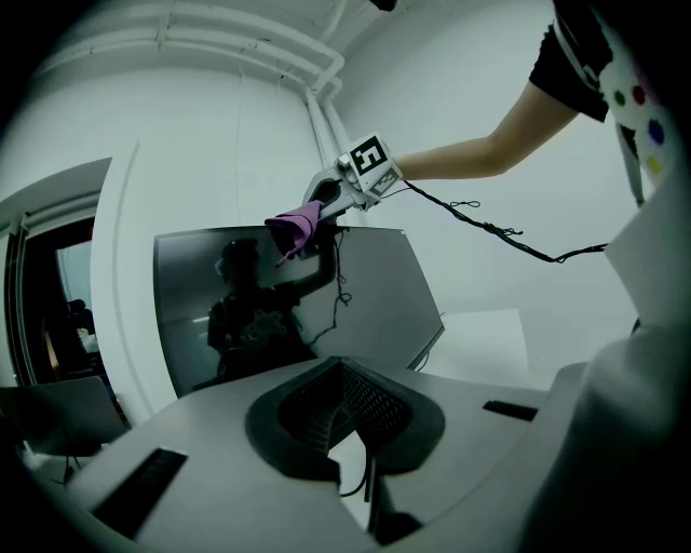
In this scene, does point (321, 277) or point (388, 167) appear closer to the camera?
point (388, 167)

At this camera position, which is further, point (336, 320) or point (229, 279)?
point (336, 320)

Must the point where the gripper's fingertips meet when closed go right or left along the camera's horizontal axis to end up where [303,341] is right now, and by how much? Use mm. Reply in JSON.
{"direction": "left", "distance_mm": 68}

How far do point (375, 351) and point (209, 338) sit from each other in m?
0.272

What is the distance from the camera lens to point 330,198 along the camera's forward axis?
0.303m

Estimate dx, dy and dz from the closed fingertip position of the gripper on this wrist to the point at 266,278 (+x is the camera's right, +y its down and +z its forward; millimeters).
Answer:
(-127, -49, 123)

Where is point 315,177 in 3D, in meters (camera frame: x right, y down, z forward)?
(-0.056, -0.194, 0.292)

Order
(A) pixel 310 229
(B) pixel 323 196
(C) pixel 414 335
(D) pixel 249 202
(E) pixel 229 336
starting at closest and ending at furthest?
(E) pixel 229 336, (A) pixel 310 229, (B) pixel 323 196, (C) pixel 414 335, (D) pixel 249 202

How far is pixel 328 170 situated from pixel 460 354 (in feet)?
2.217

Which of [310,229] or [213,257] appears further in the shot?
[310,229]

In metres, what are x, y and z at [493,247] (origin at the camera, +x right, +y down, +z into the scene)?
(0.762, -0.140, 0.650)

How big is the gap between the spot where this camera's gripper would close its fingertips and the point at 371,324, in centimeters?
21.6

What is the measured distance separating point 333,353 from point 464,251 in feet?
2.851

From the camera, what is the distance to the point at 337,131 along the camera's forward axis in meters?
1.091

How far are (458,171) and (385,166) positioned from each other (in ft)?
0.506

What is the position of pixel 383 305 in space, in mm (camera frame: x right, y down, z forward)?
(89, 67, 355)

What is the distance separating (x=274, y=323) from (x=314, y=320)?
2.50 inches

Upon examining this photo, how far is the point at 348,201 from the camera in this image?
0.285 m

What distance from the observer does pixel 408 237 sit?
926 millimetres

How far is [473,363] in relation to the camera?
15.61 inches

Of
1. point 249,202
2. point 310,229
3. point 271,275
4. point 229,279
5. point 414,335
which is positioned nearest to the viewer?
point 229,279

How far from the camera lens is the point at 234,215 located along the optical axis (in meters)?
0.572

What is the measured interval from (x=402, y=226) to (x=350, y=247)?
713 mm

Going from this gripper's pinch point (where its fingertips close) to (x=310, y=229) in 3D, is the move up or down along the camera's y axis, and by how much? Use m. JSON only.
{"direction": "up", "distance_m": 0.131}

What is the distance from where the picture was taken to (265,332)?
20.5cm

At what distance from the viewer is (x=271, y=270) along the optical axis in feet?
0.796

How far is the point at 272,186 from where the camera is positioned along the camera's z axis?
70.6 centimetres
